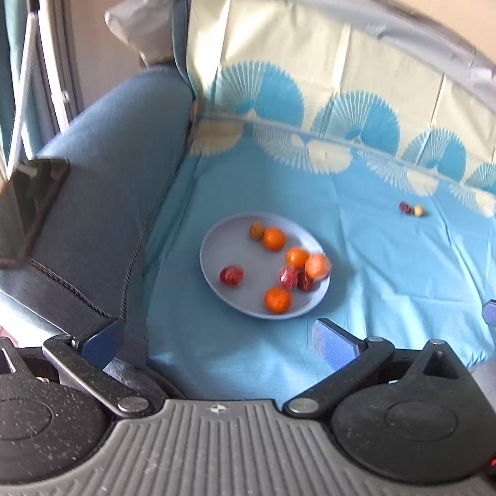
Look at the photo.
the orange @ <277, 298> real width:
36 mm
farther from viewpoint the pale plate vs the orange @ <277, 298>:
The pale plate
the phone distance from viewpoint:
217 mm
